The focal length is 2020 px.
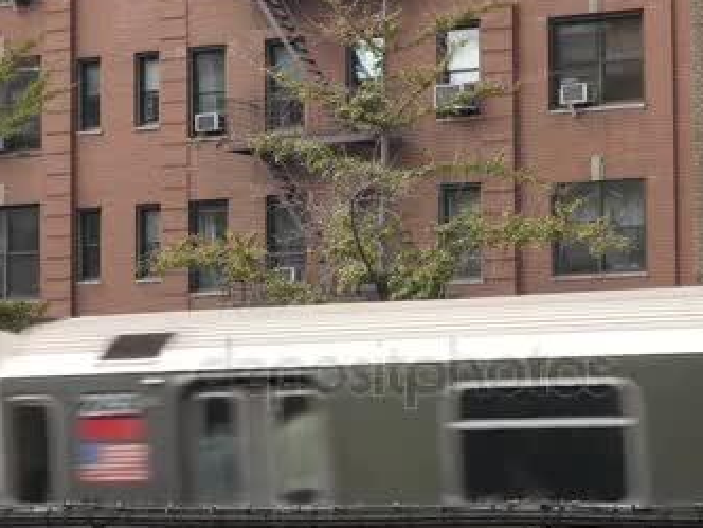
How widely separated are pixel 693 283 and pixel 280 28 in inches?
369

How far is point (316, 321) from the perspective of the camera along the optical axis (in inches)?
705

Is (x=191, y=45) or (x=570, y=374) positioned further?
(x=191, y=45)

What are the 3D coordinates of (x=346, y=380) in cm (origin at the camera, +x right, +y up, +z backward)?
(-4, -100, -1732)

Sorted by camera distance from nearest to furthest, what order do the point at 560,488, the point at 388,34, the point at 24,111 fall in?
1. the point at 560,488
2. the point at 388,34
3. the point at 24,111

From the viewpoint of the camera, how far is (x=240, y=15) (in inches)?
1572

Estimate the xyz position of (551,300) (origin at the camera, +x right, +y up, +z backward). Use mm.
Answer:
(1729, -311, -17436)

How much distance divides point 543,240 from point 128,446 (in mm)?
13444

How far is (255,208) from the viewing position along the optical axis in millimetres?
39612

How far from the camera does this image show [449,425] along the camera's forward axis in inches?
663

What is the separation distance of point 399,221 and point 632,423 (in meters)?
14.7

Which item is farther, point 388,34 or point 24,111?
point 24,111

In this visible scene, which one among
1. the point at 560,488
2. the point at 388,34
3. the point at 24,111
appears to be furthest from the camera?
the point at 24,111

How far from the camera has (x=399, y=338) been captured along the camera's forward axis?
17238mm

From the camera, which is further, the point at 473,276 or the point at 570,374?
the point at 473,276

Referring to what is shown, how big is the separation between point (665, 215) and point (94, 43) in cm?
1278

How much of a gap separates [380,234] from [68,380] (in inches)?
459

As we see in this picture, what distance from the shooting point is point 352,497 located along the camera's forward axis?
56.1 ft

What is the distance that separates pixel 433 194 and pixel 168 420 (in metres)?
20.0

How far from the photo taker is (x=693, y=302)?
16.4 meters

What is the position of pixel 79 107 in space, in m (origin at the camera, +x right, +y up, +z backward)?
(-5.64, 3.25, -42.03)

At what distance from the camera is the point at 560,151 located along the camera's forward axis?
3717 centimetres

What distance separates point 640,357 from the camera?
16129 mm
